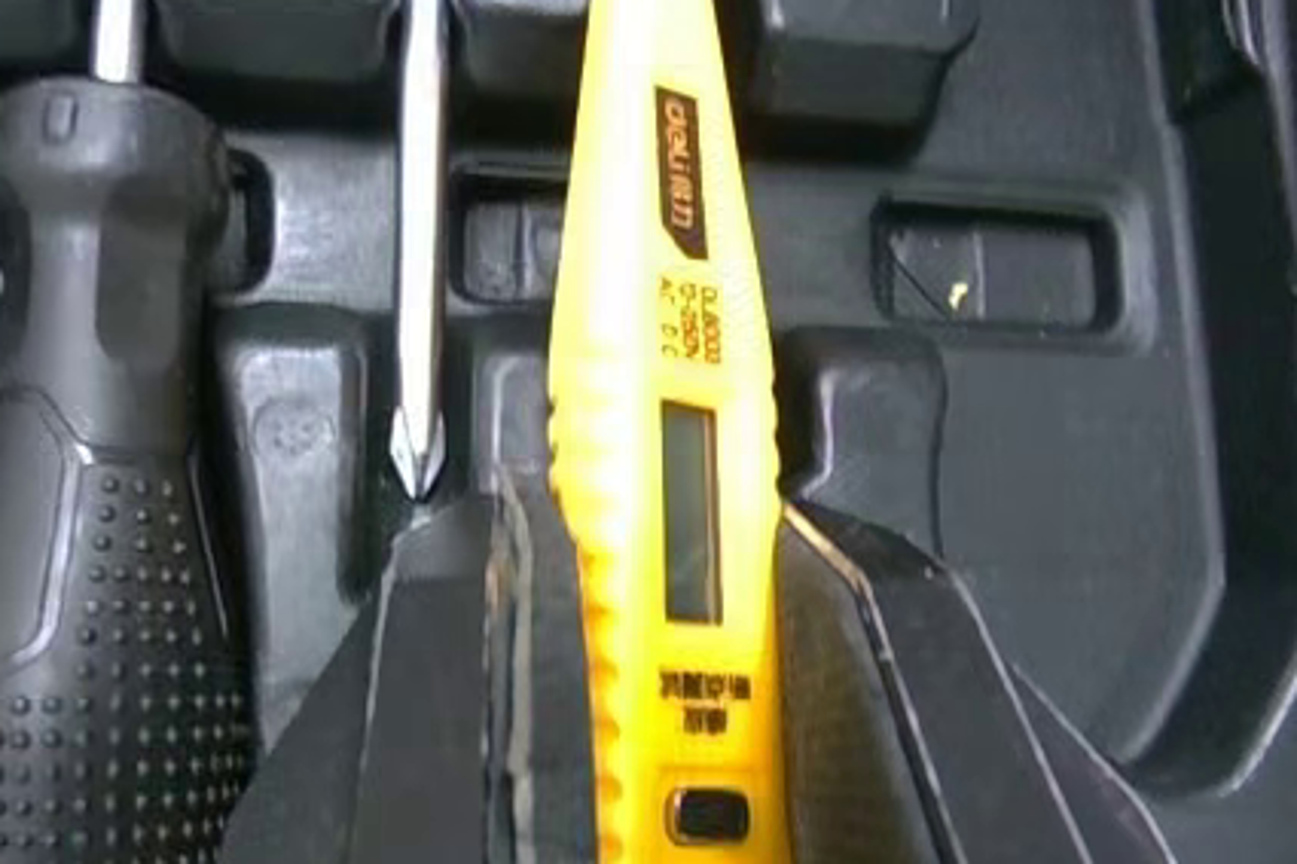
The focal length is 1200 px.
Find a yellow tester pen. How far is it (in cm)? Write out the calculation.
Position in the image: (675, 535)
Edge pixels: (553, 484), (775, 470)
Size in the image = √((775 - 553)² + (484 - 470)²) = 222 px
Real size ≈ 1.7 cm
Distance from the camera = focal length × real size / size in the image = 1200 × 1.7 / 222 = 9.2 cm
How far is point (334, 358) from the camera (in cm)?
10.2
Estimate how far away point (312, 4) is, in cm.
10.3
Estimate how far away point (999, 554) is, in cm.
11.3
